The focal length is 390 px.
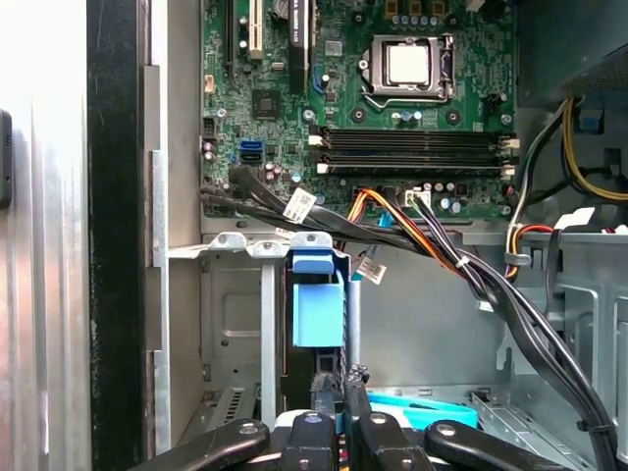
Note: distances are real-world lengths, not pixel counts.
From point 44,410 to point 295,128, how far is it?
30.2 centimetres

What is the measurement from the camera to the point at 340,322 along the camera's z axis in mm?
162

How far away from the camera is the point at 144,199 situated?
0.142 meters

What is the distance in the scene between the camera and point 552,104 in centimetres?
30.9

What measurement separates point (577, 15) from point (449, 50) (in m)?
0.083

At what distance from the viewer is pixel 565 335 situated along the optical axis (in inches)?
12.30

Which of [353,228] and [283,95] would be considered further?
[283,95]

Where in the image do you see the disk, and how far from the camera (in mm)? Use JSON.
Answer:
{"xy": [319, 305], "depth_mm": 160}

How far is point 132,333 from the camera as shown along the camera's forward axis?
0.457 ft

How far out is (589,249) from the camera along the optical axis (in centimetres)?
22.7

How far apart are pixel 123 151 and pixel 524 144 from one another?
304mm

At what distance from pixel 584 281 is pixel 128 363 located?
0.250 meters

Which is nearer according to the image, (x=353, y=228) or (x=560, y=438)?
(x=353, y=228)

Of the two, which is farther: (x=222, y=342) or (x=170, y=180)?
(x=222, y=342)

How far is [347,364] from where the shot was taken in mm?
171

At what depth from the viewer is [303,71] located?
0.233m

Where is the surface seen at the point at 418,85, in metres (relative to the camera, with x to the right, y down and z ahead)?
(0.080, -0.119, 0.298)

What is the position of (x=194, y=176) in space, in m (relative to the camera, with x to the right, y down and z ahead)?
(-0.086, -0.046, 0.278)
